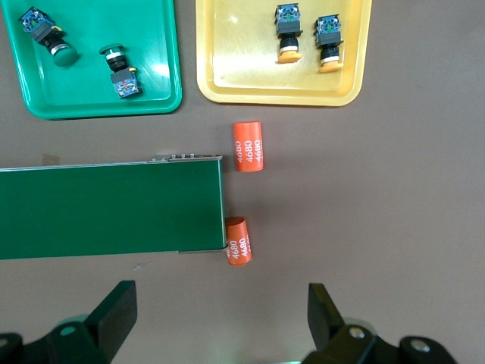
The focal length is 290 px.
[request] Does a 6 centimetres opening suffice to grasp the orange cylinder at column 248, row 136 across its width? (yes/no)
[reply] Yes.
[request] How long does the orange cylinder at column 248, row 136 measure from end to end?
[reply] It's 8.0 centimetres long.
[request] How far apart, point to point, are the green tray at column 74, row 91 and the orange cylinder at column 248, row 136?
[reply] 30.1 centimetres
